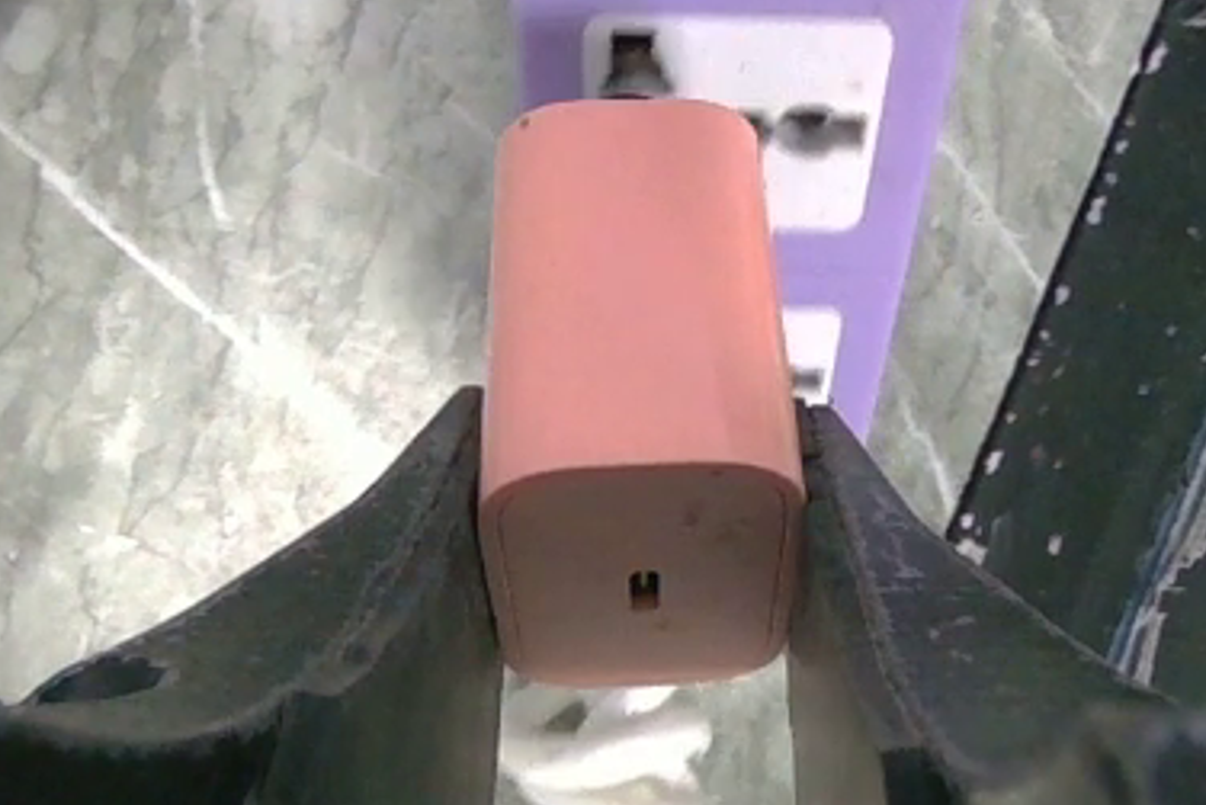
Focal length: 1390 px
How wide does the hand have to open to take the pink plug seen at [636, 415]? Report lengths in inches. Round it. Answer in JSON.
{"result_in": 1}

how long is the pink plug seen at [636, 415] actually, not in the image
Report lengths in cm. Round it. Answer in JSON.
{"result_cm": 5}

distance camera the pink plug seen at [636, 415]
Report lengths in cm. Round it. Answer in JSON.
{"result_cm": 11}

